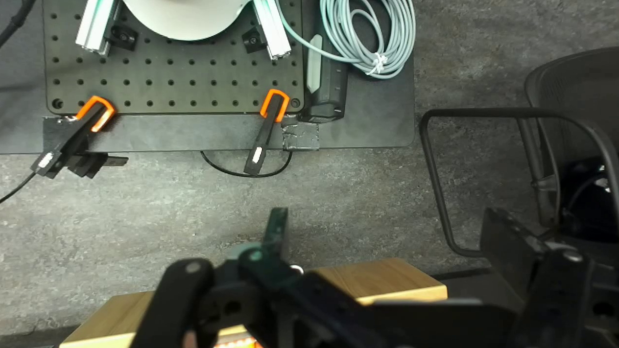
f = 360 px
Q: Work out how far the grey floor at column 194, row 209 is from the camera's viewpoint.
(A) 0.40 m (B) 0.23 m (C) 0.69 m (D) 1.21 m
A: (D)
Q: Work out how far point column 308, row 187 is from the camera's viewpoint.
(A) 4.26 m (B) 1.25 m (C) 2.31 m (D) 0.68 m
A: (B)
Q: Work out how far point column 481, row 281 is from the camera's viewpoint.
(A) 2.08 m (B) 1.19 m
A: (B)
Q: Work out how far point column 580, row 259 is from the camera's viewpoint.
(A) 0.08 m (B) 0.04 m (C) 0.11 m (D) 0.05 m
A: (C)
Q: Work out how far point column 544, row 313 is from the camera's viewpoint.
(A) 0.08 m (B) 0.04 m (C) 0.17 m (D) 0.34 m
A: (A)
Q: Work out how far point column 417, row 158 is from the camera's viewpoint.
(A) 2.30 m (B) 0.42 m (C) 1.31 m (D) 0.74 m
A: (C)
